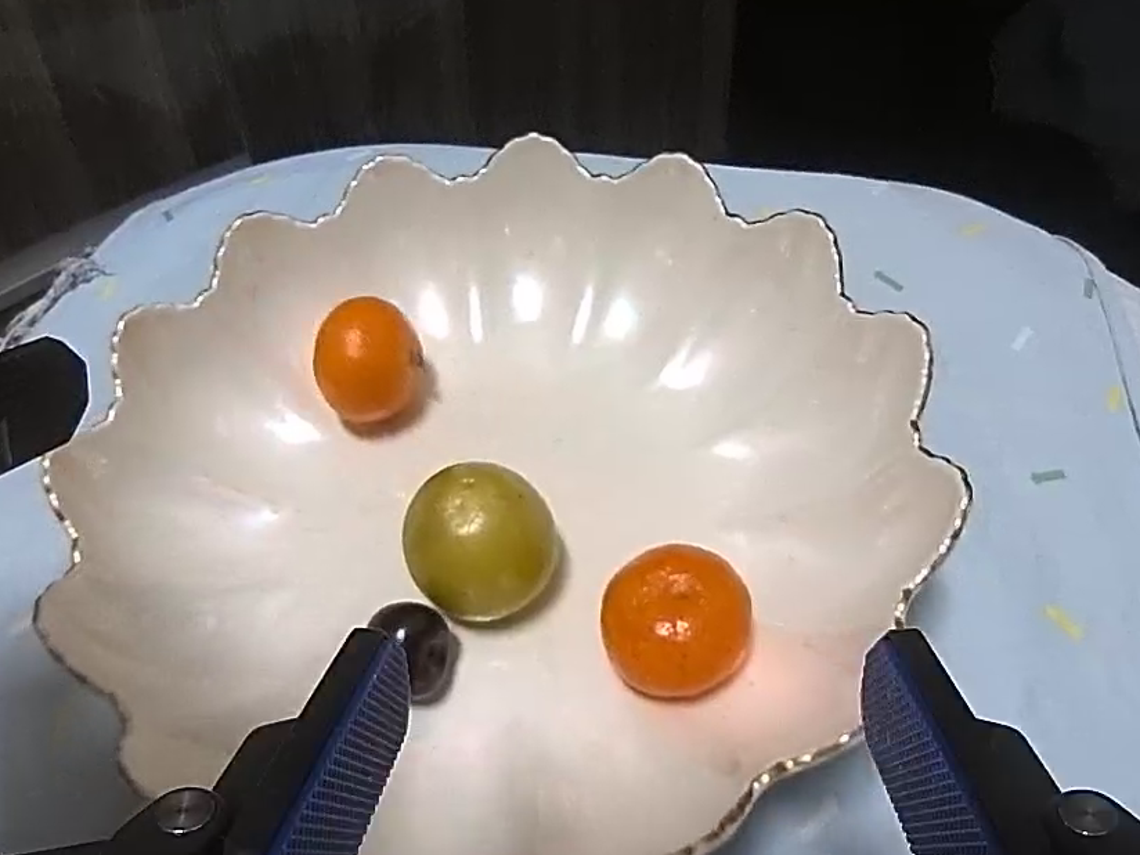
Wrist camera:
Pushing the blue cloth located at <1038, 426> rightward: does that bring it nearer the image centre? no
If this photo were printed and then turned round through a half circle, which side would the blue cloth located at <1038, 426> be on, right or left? left
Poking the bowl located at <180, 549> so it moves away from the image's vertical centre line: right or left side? right
